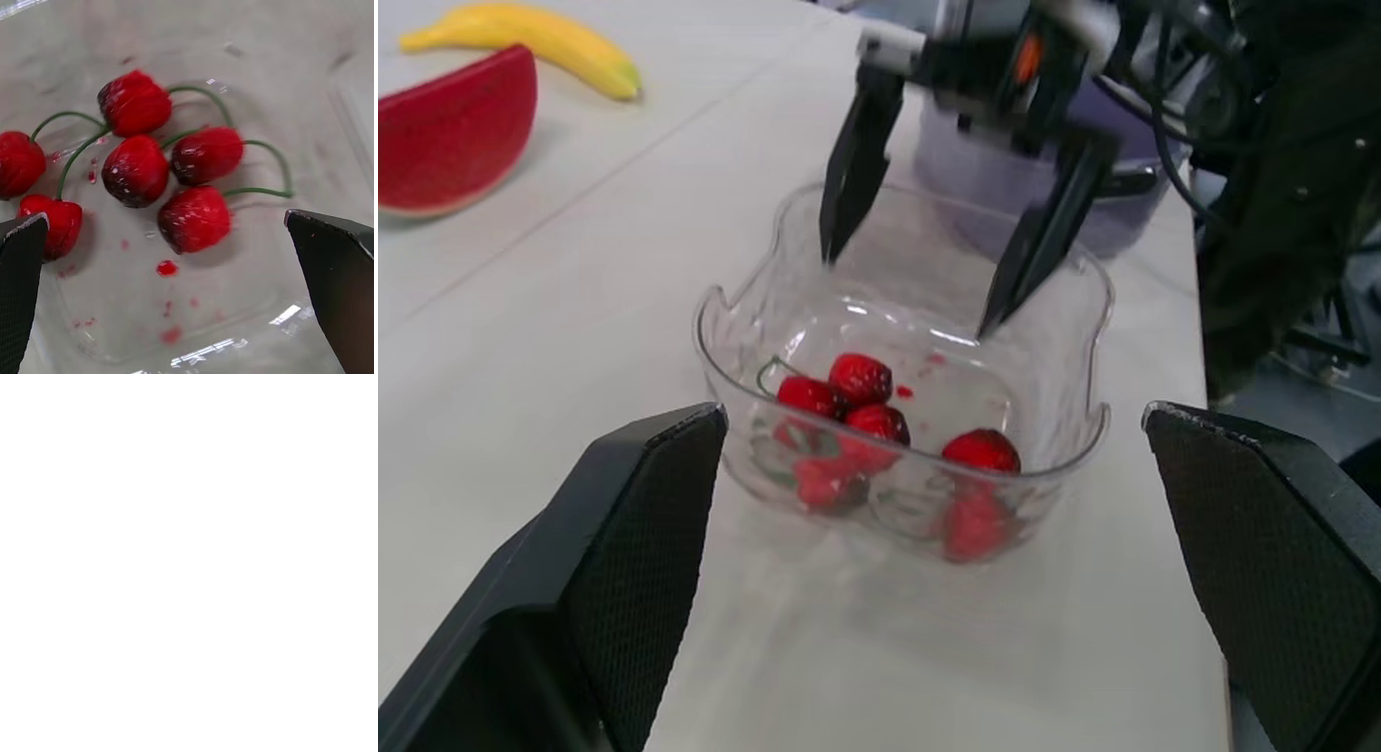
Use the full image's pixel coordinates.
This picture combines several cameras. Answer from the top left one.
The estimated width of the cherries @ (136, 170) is 0.03 meters.
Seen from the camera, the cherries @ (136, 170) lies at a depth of 0.15 meters.
